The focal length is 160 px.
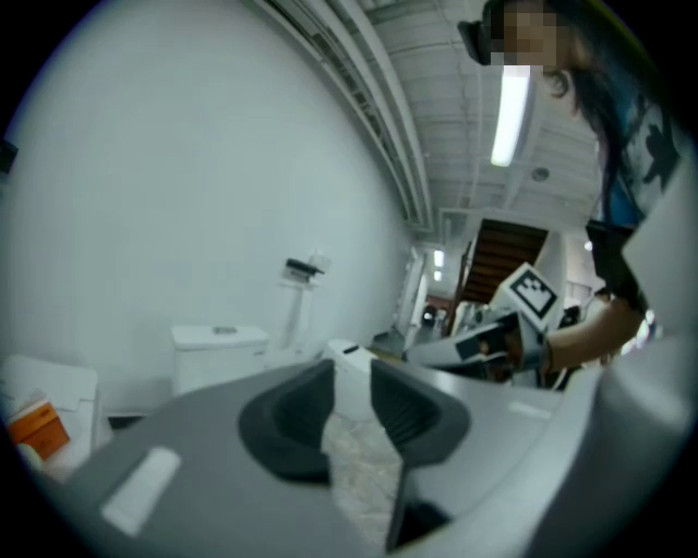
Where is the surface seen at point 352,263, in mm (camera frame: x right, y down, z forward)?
(19, -159, 1660)

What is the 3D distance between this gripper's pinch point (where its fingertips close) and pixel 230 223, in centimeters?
88.9

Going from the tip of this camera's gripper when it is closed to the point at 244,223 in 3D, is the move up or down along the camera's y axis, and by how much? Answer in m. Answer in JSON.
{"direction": "up", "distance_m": 0.338}

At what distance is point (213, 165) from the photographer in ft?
1.726

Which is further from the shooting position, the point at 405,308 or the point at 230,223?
the point at 405,308

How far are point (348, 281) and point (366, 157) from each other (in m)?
1.346

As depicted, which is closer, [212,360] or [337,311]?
[212,360]

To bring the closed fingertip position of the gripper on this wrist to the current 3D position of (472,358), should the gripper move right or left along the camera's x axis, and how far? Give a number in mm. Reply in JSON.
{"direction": "right", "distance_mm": 95}

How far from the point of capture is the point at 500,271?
8.383 feet

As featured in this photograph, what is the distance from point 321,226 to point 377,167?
3.938 ft

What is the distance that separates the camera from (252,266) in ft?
2.720

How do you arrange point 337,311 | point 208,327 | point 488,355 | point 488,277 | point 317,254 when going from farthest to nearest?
point 488,277 > point 337,311 > point 317,254 > point 208,327 > point 488,355

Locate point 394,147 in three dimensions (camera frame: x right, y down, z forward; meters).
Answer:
(0.500, -1.519, 1.572)

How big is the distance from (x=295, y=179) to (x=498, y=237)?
3.201 meters

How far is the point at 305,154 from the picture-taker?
36.48 inches

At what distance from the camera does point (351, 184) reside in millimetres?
1401

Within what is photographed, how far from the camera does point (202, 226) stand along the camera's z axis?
0.571 meters

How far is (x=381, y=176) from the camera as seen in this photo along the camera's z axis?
1831 millimetres

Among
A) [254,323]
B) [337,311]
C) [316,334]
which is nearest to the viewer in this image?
[254,323]

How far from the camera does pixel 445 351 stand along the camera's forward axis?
4.86 inches

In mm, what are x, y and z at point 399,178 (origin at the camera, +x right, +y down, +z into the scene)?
(636, -1316, 1904)

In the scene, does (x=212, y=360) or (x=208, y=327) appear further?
(x=208, y=327)

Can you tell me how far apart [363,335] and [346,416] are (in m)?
1.189

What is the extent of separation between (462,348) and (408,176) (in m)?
2.208

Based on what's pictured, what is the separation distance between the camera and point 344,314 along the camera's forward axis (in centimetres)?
170.7

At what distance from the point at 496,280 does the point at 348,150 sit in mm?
3509

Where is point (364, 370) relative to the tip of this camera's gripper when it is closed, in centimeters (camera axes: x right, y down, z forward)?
(9.3, 61.4, 99.5)
